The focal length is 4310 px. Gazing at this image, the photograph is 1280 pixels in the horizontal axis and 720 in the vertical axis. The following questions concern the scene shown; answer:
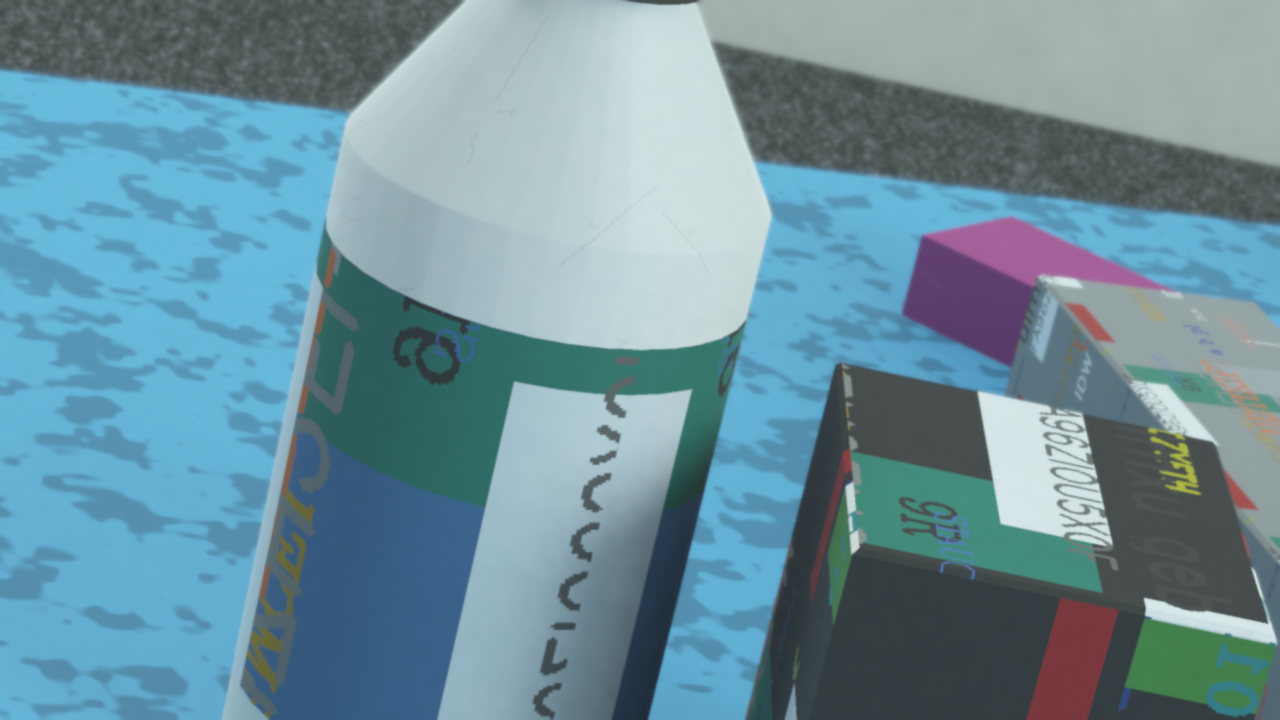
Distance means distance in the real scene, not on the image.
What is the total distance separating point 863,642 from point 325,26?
2892mm

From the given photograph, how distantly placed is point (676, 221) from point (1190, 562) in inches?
3.24

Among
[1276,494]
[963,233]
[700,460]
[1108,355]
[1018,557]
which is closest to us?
[1018,557]

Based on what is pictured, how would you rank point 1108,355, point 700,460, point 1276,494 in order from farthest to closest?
point 1108,355, point 1276,494, point 700,460

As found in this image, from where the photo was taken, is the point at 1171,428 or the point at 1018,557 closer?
the point at 1018,557

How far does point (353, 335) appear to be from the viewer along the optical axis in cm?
58.7

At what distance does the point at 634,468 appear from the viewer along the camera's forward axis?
588 millimetres

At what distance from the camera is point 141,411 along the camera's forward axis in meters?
0.741

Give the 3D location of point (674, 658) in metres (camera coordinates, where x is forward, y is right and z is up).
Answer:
(0.694, 0.006, -0.048)

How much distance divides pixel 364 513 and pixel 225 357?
0.188m

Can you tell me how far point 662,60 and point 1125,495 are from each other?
8.8cm

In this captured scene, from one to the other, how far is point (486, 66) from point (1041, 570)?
0.100m

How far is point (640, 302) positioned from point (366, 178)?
1.62 inches

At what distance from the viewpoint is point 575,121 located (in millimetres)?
574

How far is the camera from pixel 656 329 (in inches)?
22.83

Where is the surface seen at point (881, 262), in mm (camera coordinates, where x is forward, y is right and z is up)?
(904, 51, 20)

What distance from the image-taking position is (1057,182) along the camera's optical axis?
346.7 cm

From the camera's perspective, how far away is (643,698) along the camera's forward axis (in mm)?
614

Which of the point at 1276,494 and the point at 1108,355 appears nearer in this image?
the point at 1276,494

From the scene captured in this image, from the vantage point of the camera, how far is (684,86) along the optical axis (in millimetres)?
581

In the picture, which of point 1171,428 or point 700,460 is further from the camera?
point 1171,428

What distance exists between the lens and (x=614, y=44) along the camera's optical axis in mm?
576

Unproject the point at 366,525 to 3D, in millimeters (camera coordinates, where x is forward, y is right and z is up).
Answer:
(590, -37, -23)
